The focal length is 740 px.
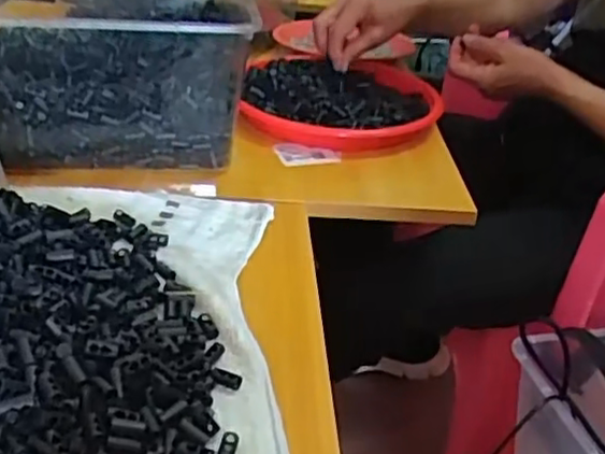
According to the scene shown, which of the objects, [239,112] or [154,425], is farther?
[239,112]

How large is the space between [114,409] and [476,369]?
507 mm

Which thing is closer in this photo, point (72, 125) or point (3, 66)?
point (72, 125)

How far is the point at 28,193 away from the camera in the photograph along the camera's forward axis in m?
0.595

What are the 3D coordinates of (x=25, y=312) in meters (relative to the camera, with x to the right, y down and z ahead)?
(-0.158, 0.049, 0.426)

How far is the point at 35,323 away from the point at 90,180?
0.230 meters

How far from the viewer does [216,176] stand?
2.227 ft

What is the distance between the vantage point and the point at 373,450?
1078mm

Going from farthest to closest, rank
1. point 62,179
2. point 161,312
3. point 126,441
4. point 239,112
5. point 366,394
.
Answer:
point 366,394 > point 239,112 > point 62,179 > point 161,312 > point 126,441

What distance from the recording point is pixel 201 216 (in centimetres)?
60.8

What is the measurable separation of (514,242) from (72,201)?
49.9 cm

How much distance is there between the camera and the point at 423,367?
3.781ft

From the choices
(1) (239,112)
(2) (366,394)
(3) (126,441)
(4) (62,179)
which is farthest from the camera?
(2) (366,394)

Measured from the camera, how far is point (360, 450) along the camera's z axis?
3.505ft

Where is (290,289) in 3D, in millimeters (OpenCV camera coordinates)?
(-11, 61, 716)

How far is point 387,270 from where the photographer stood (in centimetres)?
81.2

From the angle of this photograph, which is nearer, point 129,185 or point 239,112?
point 129,185

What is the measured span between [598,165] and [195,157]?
455mm

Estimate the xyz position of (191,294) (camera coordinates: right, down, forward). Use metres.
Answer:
(-0.075, 0.045, 0.502)

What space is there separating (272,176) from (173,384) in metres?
0.373

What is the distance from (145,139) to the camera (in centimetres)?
64.8

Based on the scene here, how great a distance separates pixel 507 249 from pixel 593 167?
0.435 ft

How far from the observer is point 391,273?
0.816 meters
